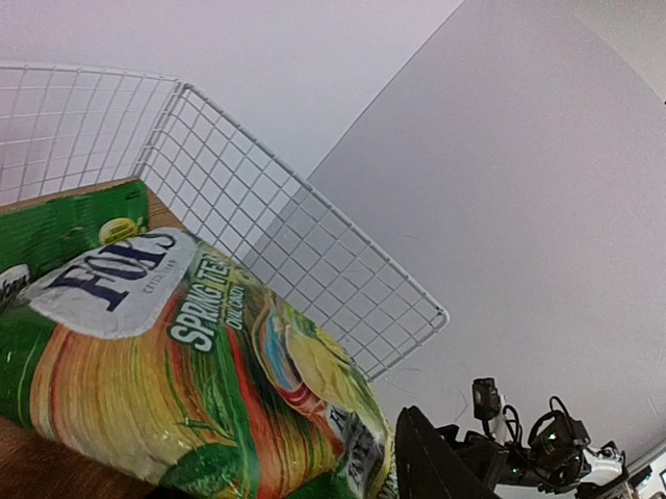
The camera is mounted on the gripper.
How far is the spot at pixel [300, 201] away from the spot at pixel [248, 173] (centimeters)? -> ~21.4 centimeters
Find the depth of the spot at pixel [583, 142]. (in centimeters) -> ~52.3 centimeters
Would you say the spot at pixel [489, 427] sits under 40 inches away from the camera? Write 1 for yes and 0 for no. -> 1
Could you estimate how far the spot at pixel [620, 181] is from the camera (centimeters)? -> ~49.7 centimeters
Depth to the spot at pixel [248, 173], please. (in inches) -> ~23.4 inches
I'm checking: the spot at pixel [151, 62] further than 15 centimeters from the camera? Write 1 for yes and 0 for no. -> 1
